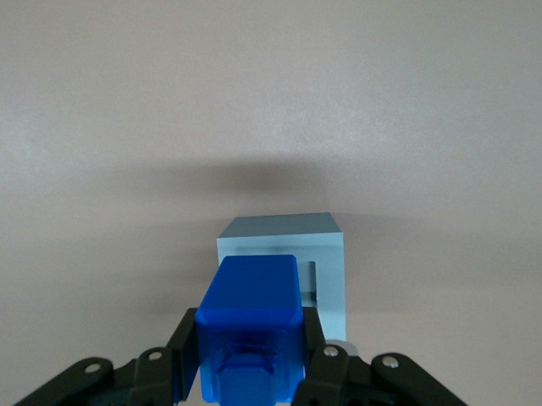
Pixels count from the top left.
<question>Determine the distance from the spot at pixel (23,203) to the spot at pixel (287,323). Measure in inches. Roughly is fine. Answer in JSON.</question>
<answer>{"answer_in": 12}</answer>
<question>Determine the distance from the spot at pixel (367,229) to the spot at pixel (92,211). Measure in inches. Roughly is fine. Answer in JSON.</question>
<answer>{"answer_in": 10}</answer>
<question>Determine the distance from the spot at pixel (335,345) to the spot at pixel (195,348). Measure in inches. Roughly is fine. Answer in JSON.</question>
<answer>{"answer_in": 2}</answer>
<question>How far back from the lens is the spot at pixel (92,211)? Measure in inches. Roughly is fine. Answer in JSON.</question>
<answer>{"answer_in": 13}</answer>
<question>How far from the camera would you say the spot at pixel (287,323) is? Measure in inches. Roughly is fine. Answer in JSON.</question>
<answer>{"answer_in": 5}</answer>
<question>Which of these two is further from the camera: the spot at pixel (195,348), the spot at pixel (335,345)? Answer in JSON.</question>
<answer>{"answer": "spot at pixel (195,348)"}</answer>
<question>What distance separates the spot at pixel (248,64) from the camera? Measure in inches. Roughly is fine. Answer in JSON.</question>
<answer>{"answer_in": 11}</answer>
